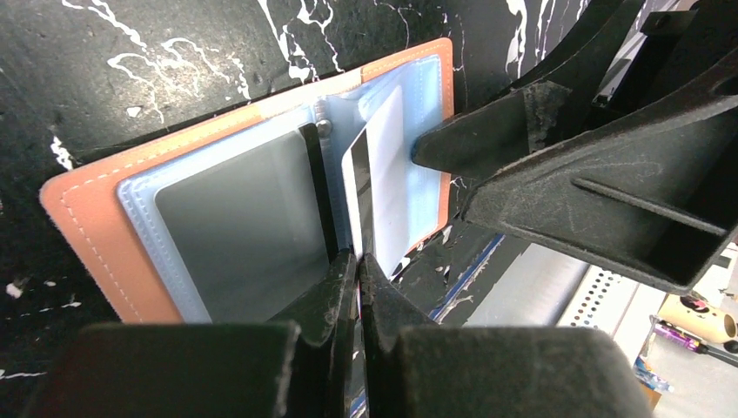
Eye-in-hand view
The image puts point (180, 182) at a depth of 97 millimeters.
The image puts point (505, 298) at a depth of 388 millimeters.
The image puts point (224, 101) at a depth of 108 millimeters.
The image puts point (111, 300) at a depth of 99 millimeters.
